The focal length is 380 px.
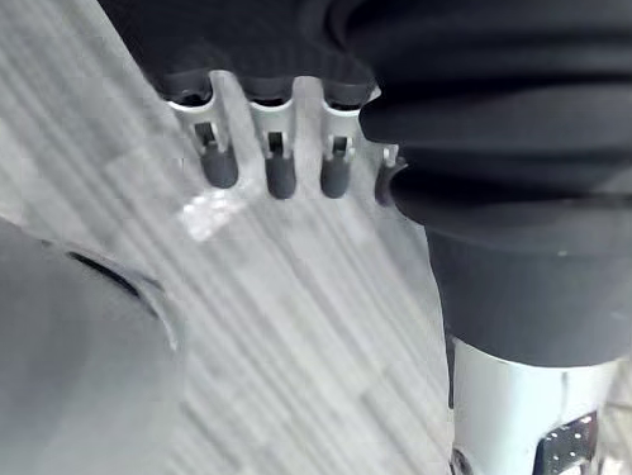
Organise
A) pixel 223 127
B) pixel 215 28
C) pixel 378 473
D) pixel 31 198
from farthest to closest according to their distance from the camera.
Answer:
pixel 378 473, pixel 31 198, pixel 223 127, pixel 215 28

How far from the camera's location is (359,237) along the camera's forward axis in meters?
0.706

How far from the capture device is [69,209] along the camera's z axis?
495 millimetres

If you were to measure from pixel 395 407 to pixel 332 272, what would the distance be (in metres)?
0.292

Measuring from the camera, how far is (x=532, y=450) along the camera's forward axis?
90mm

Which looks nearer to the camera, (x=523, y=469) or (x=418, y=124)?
(x=418, y=124)

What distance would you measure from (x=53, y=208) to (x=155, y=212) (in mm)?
119

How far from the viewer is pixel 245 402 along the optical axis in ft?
1.876

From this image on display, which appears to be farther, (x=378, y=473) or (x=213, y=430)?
(x=378, y=473)

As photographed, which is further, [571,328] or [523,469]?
[523,469]

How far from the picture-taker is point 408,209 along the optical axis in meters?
0.077

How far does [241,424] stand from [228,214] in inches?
12.85

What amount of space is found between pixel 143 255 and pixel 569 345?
1.765 ft

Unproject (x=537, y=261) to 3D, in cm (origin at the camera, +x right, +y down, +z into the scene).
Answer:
(3.8, 0.4, 6.4)

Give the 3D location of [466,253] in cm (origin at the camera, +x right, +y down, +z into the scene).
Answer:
(2.9, 0.3, 7.3)

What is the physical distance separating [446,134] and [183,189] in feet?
1.813

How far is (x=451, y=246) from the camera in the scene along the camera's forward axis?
0.075 meters

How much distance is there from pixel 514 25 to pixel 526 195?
0.023 metres

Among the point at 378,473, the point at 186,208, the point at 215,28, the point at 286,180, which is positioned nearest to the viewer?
the point at 215,28

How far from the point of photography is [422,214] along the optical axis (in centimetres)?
7.4

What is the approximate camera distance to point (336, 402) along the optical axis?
0.648 m

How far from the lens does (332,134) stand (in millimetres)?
152

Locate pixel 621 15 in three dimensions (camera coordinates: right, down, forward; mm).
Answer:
(32, -23, 42)
